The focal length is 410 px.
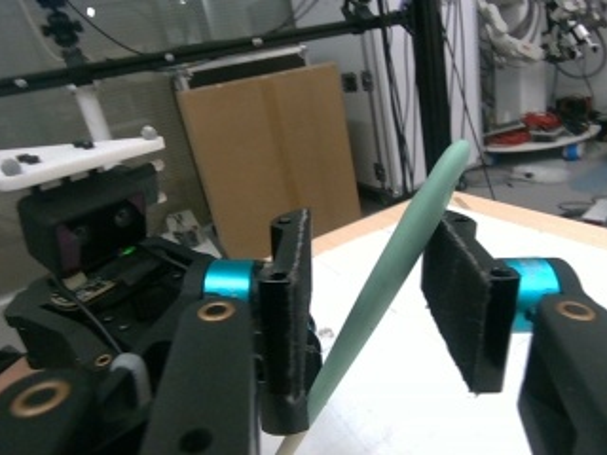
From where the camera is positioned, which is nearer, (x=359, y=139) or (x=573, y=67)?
(x=359, y=139)

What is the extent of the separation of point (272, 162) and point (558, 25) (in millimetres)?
2291

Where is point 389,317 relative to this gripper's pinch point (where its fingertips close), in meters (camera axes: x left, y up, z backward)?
(-0.081, -0.094, -0.342)

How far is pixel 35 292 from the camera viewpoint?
0.587 ft

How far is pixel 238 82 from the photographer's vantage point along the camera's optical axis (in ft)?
6.050

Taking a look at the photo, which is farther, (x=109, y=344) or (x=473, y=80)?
(x=473, y=80)

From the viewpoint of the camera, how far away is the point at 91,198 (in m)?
0.178

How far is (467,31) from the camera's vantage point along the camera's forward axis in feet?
7.577

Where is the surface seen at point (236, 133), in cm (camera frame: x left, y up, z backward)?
(30.4, 42.9, -190.1)

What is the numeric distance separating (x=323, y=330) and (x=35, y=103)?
2402 mm

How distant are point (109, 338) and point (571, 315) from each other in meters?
0.159

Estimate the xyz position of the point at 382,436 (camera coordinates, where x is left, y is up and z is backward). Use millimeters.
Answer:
(-62, -164, -318)

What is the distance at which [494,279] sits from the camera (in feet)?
0.234

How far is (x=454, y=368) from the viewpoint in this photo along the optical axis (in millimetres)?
365

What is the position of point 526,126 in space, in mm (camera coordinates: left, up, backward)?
(-1602, 730, -2860)

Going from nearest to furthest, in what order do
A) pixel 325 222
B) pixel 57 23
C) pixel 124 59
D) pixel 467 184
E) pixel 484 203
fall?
pixel 484 203 < pixel 57 23 < pixel 124 59 < pixel 325 222 < pixel 467 184

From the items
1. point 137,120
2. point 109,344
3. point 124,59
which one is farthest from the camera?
point 137,120

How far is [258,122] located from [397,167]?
2.690ft

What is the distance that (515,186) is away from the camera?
97.37 inches

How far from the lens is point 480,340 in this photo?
2.95 inches

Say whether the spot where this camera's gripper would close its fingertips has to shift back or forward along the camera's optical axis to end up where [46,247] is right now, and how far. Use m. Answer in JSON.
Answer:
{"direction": "forward", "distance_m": 0.059}

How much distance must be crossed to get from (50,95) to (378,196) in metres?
1.898

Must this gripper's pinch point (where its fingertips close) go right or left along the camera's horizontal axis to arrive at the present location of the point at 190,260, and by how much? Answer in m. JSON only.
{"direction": "left", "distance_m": 0.068}

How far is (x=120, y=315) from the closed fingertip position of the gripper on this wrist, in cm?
12.1

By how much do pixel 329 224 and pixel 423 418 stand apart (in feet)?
6.174

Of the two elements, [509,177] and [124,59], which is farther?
[509,177]

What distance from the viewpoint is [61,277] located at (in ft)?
0.584
